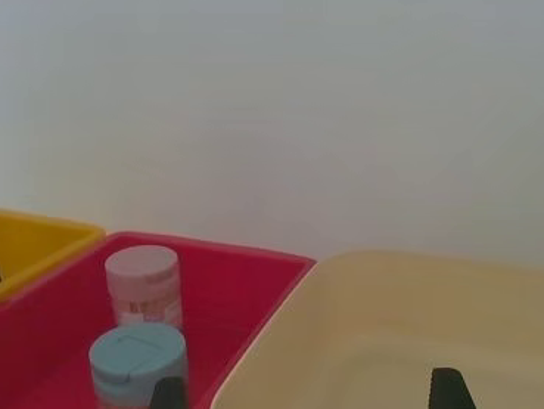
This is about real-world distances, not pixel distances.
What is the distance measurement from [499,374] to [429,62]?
239 mm

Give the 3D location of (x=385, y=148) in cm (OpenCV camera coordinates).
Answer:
(9.4, -4.6, 48.5)

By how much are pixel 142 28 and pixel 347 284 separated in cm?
29.1

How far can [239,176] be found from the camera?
542 millimetres

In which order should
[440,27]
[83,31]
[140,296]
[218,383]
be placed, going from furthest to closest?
[83,31]
[440,27]
[140,296]
[218,383]

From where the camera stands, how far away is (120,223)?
0.606m

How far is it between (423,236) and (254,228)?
0.158 metres

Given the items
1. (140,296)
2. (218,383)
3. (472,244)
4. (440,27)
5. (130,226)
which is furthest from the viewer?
(130,226)

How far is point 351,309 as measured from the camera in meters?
0.435

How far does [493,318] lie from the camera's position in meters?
0.413

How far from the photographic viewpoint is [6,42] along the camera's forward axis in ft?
1.917

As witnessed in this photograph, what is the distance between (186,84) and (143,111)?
0.175ft

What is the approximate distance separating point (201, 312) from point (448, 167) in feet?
0.765

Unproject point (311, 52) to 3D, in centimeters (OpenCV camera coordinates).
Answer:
(3.2, -12.2, 48.2)

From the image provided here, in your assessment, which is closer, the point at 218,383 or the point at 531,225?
the point at 218,383

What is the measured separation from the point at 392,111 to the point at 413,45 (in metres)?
0.052

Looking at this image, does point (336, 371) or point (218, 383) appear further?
point (336, 371)

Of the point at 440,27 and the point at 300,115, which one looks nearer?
the point at 440,27

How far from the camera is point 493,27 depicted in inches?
16.83

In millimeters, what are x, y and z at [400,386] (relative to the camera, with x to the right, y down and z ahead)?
(90, 127, 393)

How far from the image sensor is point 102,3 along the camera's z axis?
534 mm

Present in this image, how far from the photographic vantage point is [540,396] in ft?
1.255

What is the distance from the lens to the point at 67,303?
0.420 m
